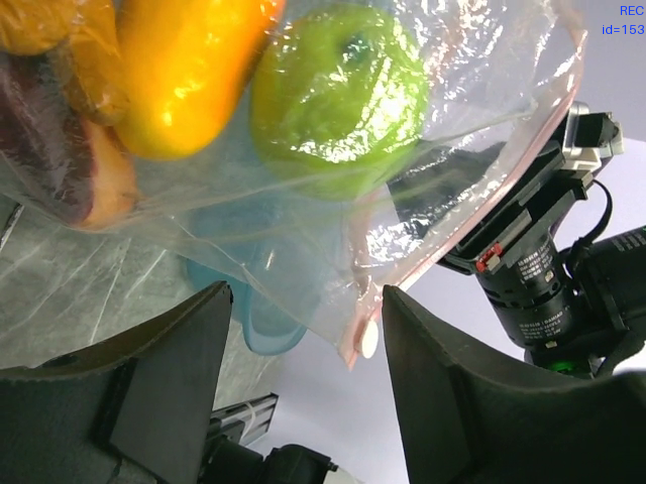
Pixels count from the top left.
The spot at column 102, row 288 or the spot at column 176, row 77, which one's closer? the spot at column 176, row 77
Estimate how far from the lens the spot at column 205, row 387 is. about 0.119m
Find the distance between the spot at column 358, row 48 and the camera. about 0.133m
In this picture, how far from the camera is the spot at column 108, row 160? about 0.125m
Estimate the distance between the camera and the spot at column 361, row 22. about 0.132m
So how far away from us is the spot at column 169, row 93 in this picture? about 0.126m
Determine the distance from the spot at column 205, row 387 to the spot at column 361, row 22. about 0.129m
